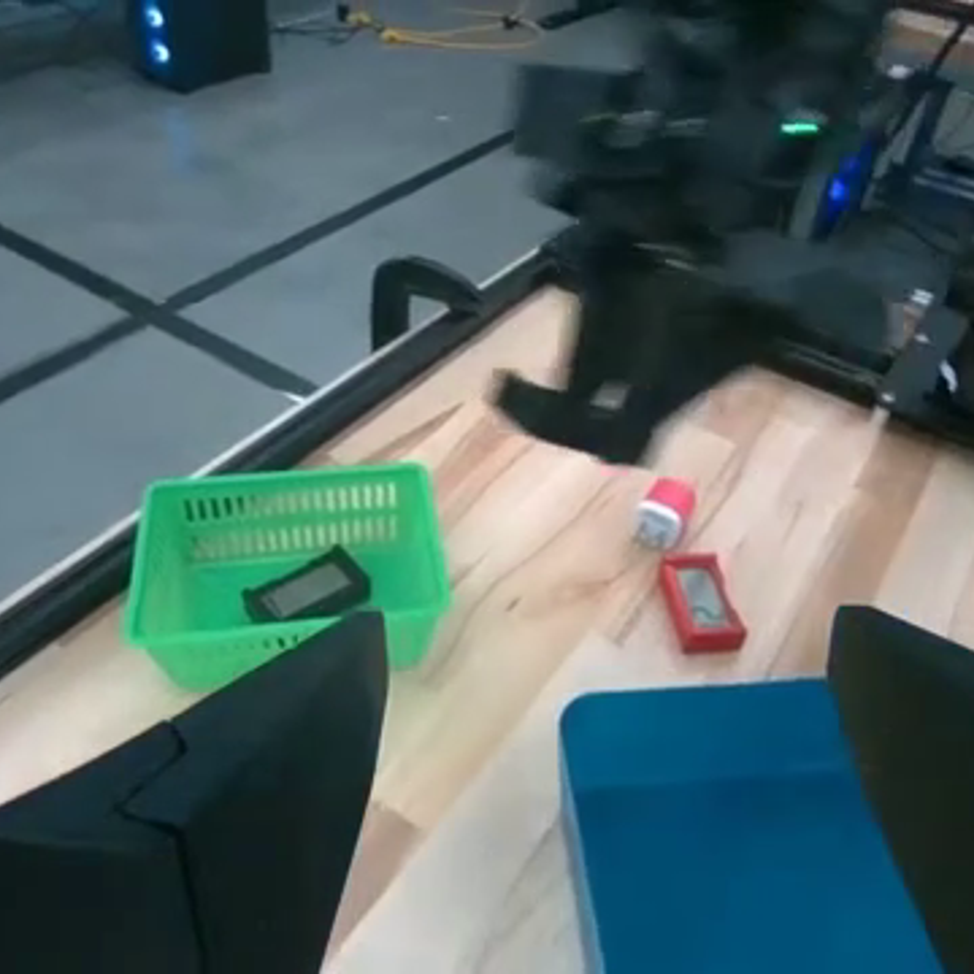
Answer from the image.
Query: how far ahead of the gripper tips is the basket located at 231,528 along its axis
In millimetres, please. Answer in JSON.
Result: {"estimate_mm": 366}
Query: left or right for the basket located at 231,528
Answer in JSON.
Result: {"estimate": "left"}
